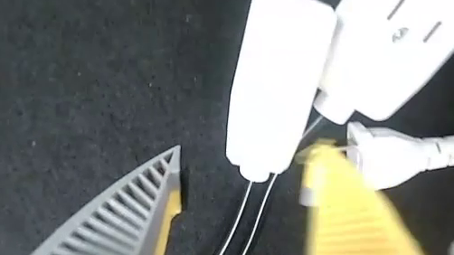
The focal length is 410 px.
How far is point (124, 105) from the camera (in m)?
0.141
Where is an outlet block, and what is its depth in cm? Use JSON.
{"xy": [405, 21], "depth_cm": 11.1}
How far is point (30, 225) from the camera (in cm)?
15.9
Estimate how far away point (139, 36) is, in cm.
13.3
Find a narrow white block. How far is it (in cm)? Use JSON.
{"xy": [279, 83], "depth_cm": 11.0}
